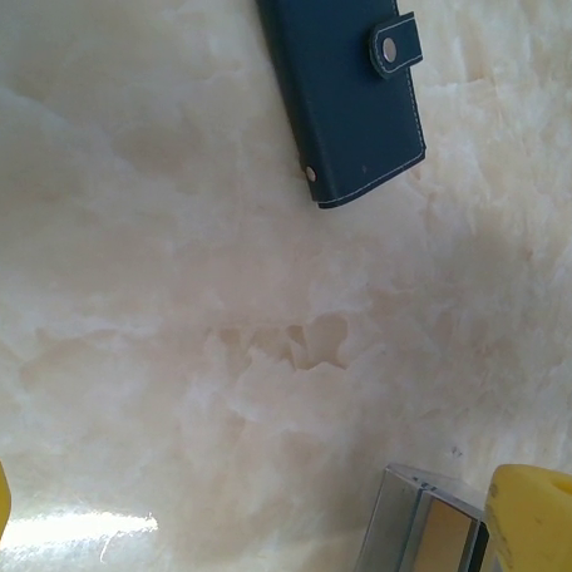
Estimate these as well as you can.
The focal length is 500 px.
Query: Does the end effector need a leftward or rightward shift to align with the card holder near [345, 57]?
Result: right
Query: How far is the card holder displaced vertically from the end effector's aim, in the end effector frame, in centimetres? Number only. Positive means up.
Result: 7.5
Query: fingertips to the card holder, forward component along the gripper's pointing direction only, in centimetres? Number only.
Result: 15.7
